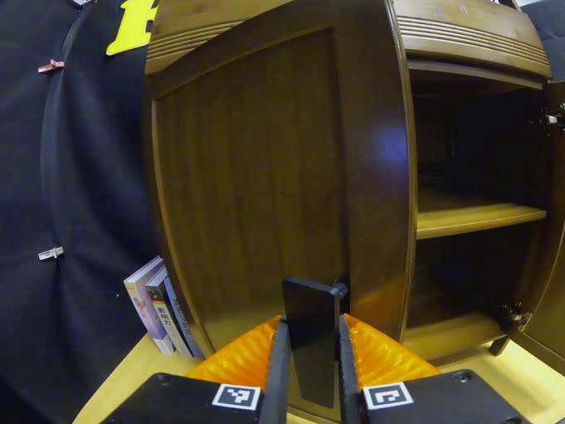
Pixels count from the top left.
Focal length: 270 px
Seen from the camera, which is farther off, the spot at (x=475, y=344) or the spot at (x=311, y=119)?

the spot at (x=475, y=344)

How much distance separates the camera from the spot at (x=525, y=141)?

about 275 mm

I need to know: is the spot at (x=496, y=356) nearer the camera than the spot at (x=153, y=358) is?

yes

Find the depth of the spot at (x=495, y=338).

about 327 mm

